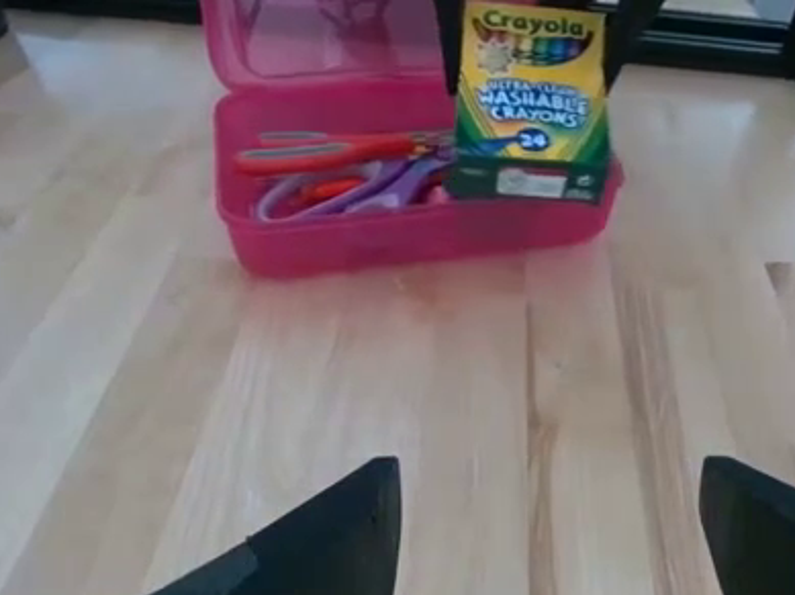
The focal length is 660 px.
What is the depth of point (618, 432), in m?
0.296
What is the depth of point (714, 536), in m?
0.103
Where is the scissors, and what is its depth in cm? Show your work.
Pixel: (297, 152)
Edges: (242, 153), (424, 153)
Span in pixels = 424 - 242 = 182 px
True span ≈ 10.2 cm
Depth = focal length * true span / span in pixels = 660 * 10.2 / 182 = 37.0 cm
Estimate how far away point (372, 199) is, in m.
0.360
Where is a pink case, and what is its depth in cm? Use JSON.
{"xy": [323, 62], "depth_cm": 42.5}
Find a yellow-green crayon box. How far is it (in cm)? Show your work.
Pixel: (534, 111)
Edges: (459, 99), (606, 104)
Span in pixels = sqrt((606 - 459)^2 + (104 - 99)^2) = 147 px
True span ≈ 6.7 cm
Depth = focal length * true span / span in pixels = 660 * 6.7 / 147 = 30.1 cm
